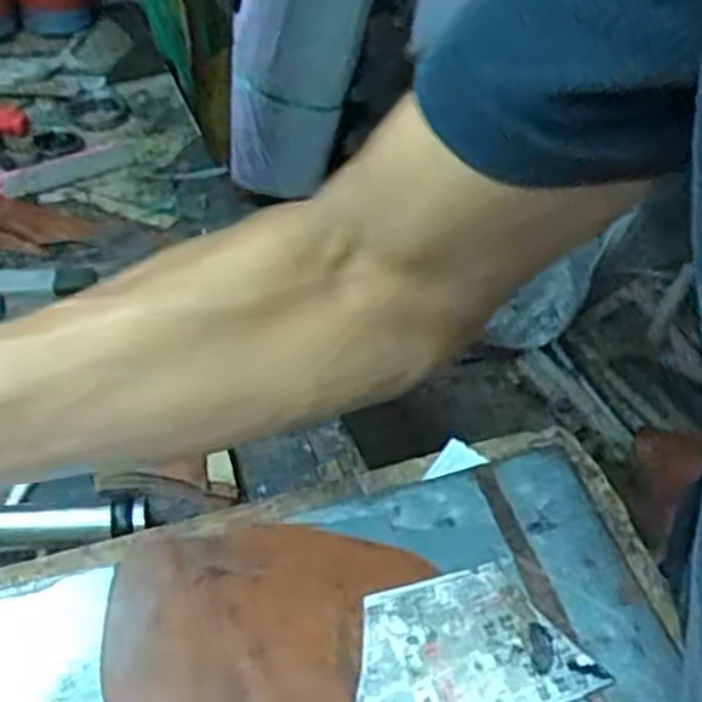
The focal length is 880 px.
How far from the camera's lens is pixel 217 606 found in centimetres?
41.4

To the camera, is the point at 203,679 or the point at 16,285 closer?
the point at 203,679

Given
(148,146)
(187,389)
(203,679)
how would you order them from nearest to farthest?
(187,389) → (203,679) → (148,146)

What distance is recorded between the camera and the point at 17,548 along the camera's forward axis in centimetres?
45.3

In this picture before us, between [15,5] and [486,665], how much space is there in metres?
0.80

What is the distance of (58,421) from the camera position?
30.2 cm

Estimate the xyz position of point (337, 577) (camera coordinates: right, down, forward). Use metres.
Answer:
(-0.007, 0.111, 0.428)

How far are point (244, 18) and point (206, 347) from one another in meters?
1.76

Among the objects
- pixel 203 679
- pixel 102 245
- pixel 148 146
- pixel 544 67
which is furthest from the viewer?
pixel 148 146

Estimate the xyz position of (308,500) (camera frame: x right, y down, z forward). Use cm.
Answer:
(-2.2, 7.9, 46.2)

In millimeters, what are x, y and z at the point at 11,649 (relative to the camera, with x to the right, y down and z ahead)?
(-157, 138, 402)

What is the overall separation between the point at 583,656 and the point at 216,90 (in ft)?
3.48

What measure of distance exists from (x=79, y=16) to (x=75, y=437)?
0.76m

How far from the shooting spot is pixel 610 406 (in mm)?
1700

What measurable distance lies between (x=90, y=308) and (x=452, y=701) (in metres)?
0.23

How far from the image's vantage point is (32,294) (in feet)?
1.98

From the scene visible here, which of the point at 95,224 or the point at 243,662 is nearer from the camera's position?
the point at 243,662

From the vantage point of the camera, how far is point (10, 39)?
0.90 metres

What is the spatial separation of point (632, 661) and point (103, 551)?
0.855 ft

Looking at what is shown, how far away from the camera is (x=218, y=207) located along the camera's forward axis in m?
0.73

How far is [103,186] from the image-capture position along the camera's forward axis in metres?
0.74

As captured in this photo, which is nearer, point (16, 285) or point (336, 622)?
point (336, 622)

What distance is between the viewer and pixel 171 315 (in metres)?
0.31
